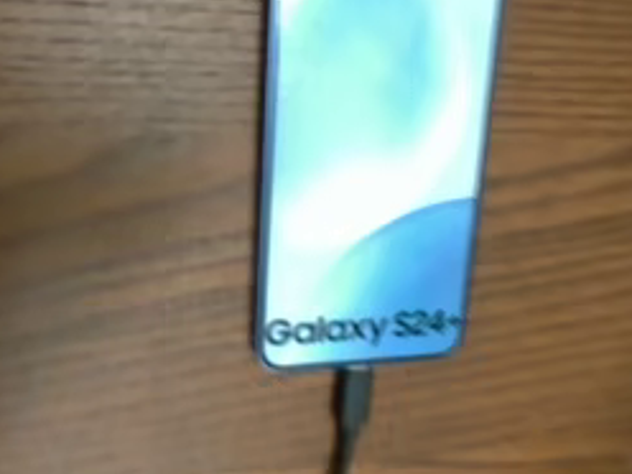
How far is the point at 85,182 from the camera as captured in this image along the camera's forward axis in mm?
243

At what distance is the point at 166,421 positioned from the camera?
0.27 m

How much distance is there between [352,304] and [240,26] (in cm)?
9.5

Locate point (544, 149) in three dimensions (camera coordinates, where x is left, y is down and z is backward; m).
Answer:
(-0.078, -0.030, -0.296)

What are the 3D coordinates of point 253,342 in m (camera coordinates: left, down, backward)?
(0.021, 0.035, -0.275)

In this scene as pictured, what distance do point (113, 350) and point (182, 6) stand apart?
10.7cm

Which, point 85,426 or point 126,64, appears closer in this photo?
point 126,64

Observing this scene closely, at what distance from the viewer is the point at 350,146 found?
0.26 m

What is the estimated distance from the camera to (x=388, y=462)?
1.009 feet

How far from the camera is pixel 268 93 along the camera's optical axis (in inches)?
9.82

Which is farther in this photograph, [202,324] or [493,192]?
[493,192]

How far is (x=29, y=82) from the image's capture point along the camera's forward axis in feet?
0.76

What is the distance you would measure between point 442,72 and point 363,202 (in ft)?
0.15

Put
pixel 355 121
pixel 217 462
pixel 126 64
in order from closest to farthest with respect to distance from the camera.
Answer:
pixel 126 64 → pixel 355 121 → pixel 217 462

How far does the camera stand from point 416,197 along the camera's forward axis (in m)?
0.27

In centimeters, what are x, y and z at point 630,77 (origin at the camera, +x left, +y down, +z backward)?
(-10.9, -5.5, -30.2)

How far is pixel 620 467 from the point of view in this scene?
0.35 meters

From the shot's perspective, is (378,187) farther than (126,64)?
Yes

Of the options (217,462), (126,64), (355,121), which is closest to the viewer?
(126,64)

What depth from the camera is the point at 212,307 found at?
267 mm

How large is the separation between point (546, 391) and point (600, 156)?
0.09 metres

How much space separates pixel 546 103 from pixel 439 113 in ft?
0.15

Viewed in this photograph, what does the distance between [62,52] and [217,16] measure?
0.05 meters
